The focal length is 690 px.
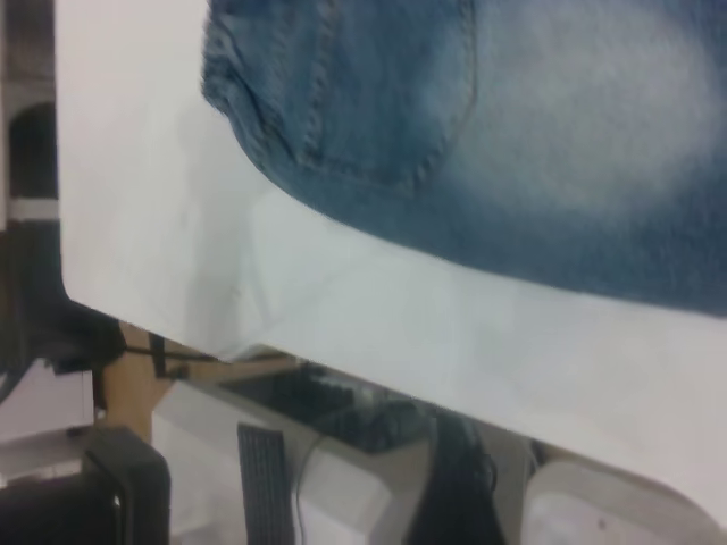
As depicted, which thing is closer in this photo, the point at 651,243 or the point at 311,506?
the point at 651,243

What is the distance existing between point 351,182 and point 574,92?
5.60 inches

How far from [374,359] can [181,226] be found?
10.23 inches

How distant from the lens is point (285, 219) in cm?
46.2

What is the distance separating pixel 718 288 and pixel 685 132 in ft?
0.192

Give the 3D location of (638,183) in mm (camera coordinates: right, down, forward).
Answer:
(109, -37, 269)

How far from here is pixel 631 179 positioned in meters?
0.272

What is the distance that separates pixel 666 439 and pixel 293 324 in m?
0.250

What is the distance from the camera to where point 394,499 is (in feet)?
3.203

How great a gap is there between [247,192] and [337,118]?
12.2 cm

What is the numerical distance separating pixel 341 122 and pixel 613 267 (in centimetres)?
18.6

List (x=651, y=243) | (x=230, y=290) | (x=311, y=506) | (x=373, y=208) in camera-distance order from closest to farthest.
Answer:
1. (x=651, y=243)
2. (x=373, y=208)
3. (x=230, y=290)
4. (x=311, y=506)

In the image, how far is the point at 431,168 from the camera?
1.132ft

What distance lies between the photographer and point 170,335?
2.009 ft

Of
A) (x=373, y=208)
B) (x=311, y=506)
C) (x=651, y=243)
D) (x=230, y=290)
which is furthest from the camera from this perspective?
(x=311, y=506)

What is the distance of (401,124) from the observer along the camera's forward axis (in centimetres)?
36.2

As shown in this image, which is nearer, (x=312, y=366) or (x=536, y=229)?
(x=536, y=229)

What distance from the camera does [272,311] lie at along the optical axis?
1.578ft

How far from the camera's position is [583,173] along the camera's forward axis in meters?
0.286

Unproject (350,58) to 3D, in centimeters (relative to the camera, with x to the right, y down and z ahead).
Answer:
(-0.4, -12.5, 39.5)

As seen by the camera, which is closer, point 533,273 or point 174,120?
point 533,273

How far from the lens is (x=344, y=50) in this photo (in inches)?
15.68

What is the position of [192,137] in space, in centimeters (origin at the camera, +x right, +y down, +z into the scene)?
(-13.2, -11.3, 55.6)
